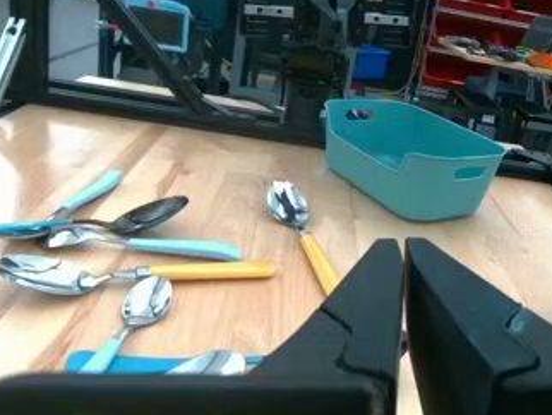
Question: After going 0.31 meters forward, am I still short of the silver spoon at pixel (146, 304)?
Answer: No

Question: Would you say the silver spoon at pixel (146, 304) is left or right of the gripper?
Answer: left

